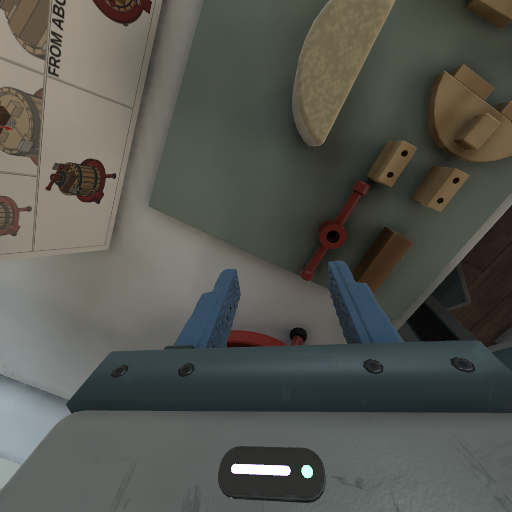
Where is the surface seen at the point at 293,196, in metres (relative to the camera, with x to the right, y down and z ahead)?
(0.050, -0.080, 0.333)

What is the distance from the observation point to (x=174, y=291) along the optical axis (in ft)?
1.38

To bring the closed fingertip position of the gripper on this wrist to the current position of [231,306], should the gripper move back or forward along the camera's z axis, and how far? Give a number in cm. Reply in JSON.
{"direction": "back", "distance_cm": 2.1}

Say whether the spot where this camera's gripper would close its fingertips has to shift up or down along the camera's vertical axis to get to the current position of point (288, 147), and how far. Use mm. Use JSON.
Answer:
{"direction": "up", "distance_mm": 150}

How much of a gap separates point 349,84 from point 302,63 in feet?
0.14

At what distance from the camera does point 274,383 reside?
6.3 cm

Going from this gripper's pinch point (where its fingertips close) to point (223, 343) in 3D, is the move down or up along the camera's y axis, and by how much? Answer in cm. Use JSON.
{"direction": "down", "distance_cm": 2.8}

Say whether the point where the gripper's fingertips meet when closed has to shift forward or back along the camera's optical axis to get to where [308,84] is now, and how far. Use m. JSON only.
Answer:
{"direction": "forward", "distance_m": 0.041}

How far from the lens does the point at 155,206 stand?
357 millimetres

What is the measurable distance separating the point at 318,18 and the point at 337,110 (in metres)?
0.07

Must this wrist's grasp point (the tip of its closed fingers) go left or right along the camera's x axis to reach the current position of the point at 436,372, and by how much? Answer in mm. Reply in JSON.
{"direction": "right", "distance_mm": 26}

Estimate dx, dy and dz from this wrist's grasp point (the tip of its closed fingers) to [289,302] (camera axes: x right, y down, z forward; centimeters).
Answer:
(3.8, 6.2, 24.6)

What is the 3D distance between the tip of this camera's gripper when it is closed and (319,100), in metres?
0.15

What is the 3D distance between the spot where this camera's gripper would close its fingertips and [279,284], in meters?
0.24

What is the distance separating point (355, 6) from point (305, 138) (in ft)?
0.35

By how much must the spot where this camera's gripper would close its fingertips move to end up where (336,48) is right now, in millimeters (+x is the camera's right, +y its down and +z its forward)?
(45, -176, 30)

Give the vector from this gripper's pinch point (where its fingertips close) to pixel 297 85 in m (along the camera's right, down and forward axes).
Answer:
(0.017, -0.157, 0.044)

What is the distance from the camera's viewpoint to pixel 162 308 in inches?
17.27

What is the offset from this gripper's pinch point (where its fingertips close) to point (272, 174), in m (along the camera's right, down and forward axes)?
(0.004, -0.121, 0.162)

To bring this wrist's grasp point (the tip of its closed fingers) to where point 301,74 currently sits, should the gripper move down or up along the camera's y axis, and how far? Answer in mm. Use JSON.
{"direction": "up", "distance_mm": 162}
